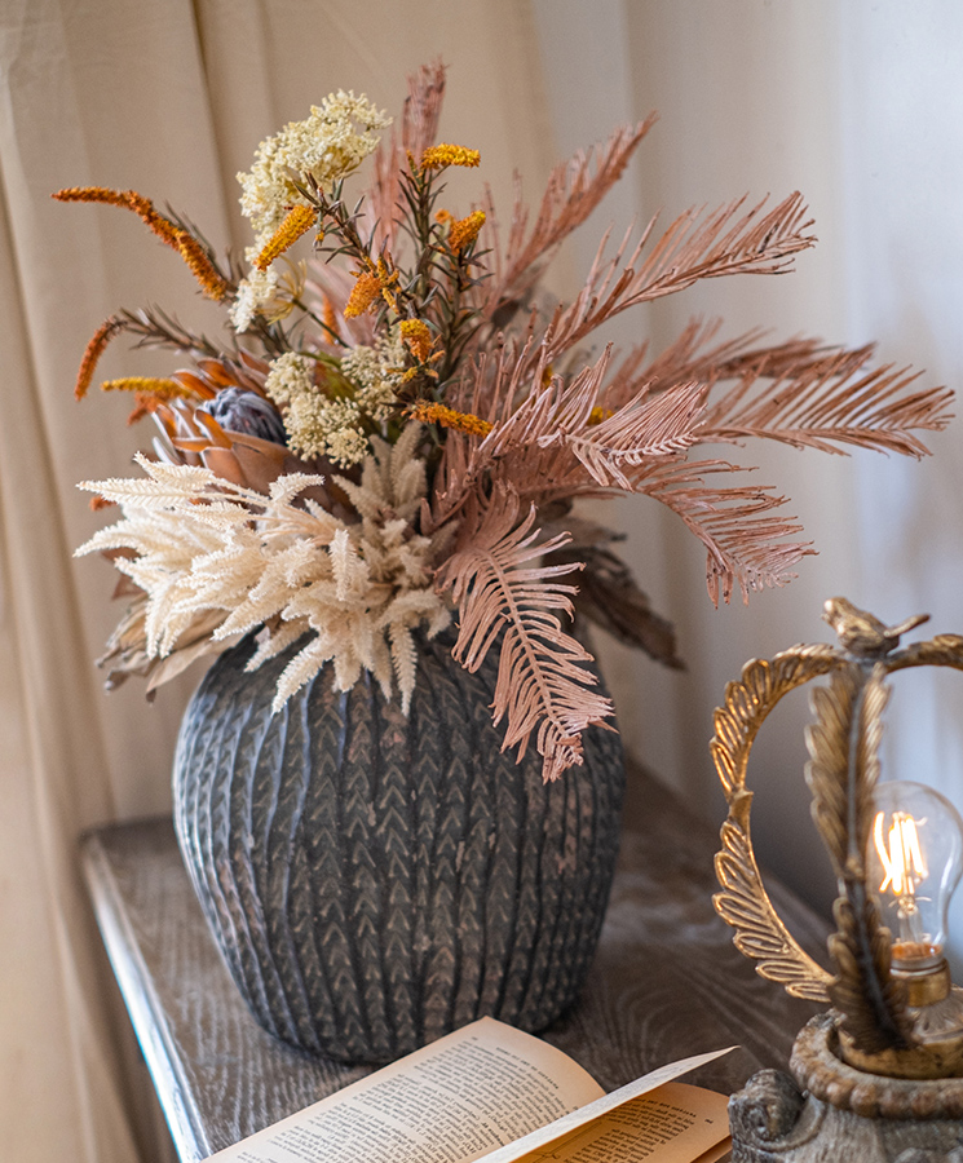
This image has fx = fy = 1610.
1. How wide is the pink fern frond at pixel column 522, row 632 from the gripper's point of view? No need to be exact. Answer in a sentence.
Side to side, the width of the pink fern frond at pixel column 522, row 632 is about 7 cm.
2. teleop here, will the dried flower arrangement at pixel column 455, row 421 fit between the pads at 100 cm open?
yes
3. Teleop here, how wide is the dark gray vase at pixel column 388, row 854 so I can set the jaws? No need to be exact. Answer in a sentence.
The width across the dark gray vase at pixel column 388, row 854 works out to 28 cm.
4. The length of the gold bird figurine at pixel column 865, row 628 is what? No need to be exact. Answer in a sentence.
Tip to tip, the gold bird figurine at pixel column 865, row 628 measures about 5 cm.
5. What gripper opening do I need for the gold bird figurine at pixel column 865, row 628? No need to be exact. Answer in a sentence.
The gold bird figurine at pixel column 865, row 628 is approximately 2 cm in width.
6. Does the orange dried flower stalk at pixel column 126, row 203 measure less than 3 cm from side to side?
yes
